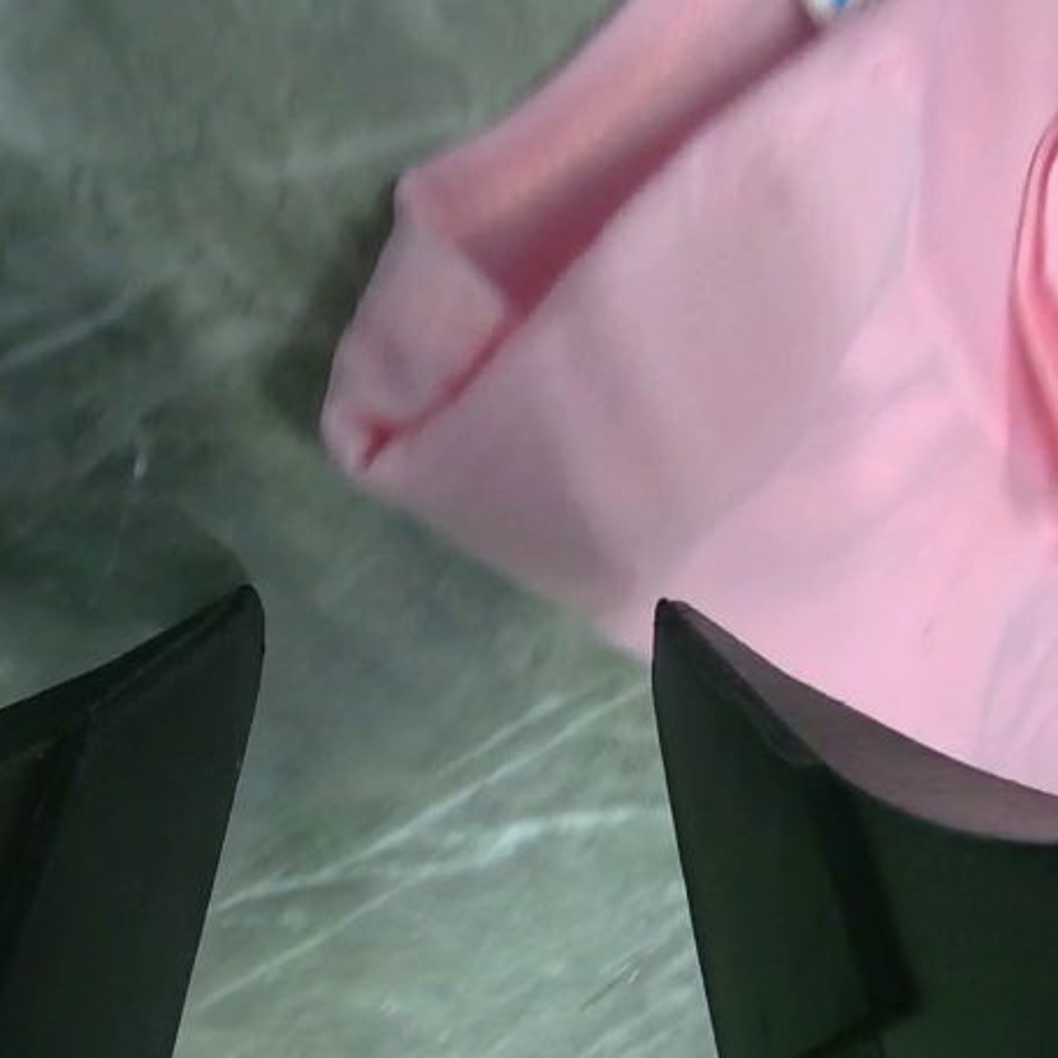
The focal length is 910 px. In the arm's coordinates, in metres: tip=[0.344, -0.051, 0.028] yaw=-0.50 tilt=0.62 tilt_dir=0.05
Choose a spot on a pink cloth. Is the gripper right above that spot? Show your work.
Pink cloth: pixel (824, 337)
Going straight down, the gripper lands at: (404, 558)
Offset right in the image ~ 0.078 m
Offset up in the image ~ 0.033 m
Image right, in the arm's axes = (cos(yaw), sin(yaw)) = (cos(-0.50), sin(-0.50)) = (0.878, -0.479)
Image up, in the arm's axes = (-sin(yaw), cos(yaw)) = (0.479, 0.878)
Move = offset right * image right + offset up * image up = 0.078 * (0.878, -0.479) + 0.033 * (0.479, 0.878) = (0.084, -0.008) m
New position = tip + move = (0.344, -0.051) + (0.084, -0.008) = (0.428, -0.059) m
Length of the move = sqrt(0.084**2 + (-0.008)**2) = 0.084 m
Lined up (within 0.02 m)? 0.084 >= 0.02, so no
